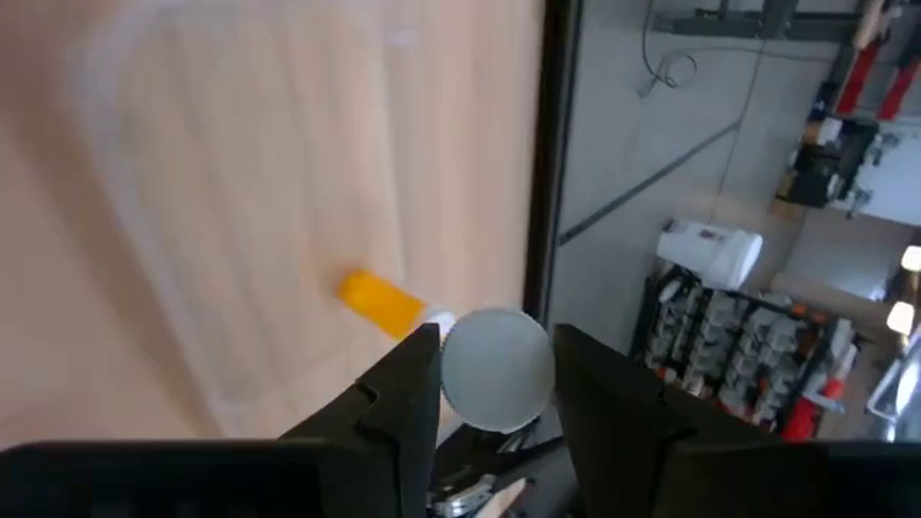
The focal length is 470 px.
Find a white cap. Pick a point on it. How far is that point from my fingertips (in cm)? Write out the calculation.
Where the fingertips would meet: pixel (501, 341), depth ≈ 10.9 cm
White cap: pixel (497, 354), depth ≈ 10.7 cm
Forward = object depth - fingertip depth = 10.7 - 10.9 = -0.2 cm
Right of the fingertips ≈ -0.1 cm
Down from the fingertips ≈ 0.3 cm
Distance = sqrt(forward^2 + right^2 + down^2) = sqrt((-0.2)^2 + (-0.1)^2 + 0.3^2) = 0.4 cm
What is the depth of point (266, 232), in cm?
21.2
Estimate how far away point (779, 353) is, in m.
3.619
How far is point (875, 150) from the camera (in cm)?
339.8
